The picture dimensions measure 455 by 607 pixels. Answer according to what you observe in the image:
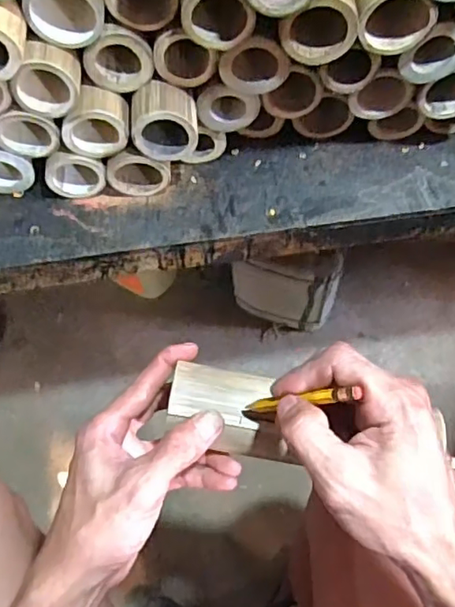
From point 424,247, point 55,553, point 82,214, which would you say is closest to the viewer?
point 55,553

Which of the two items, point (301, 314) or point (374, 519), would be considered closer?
point (374, 519)

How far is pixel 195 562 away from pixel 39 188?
62.9 centimetres

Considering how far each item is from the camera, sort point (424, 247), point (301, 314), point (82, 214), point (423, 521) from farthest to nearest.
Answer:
point (424, 247)
point (301, 314)
point (82, 214)
point (423, 521)

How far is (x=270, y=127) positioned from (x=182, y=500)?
0.611 m

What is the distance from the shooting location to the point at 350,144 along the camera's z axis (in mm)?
576

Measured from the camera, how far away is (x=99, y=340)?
3.551 feet

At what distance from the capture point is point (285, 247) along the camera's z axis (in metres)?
0.555

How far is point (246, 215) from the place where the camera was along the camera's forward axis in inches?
21.28

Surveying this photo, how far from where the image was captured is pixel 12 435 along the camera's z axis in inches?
40.18

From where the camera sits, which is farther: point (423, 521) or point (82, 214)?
point (82, 214)

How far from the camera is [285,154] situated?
572mm

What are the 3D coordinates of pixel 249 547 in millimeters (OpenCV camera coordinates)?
(34, 377, 892)

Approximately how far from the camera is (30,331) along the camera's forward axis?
1074mm

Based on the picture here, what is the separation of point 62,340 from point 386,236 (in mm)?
686

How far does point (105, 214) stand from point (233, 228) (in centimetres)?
12.0

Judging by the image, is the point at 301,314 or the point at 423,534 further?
the point at 301,314

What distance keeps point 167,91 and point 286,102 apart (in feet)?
0.401

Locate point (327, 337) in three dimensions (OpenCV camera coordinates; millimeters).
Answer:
(177, 59, 1029)

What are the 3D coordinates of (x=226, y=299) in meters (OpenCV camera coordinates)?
(-0.001, -0.006, 1.050)

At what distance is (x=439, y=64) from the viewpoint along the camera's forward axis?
1.540 feet

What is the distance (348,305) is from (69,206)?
2.039ft

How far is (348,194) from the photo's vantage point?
1.800 feet
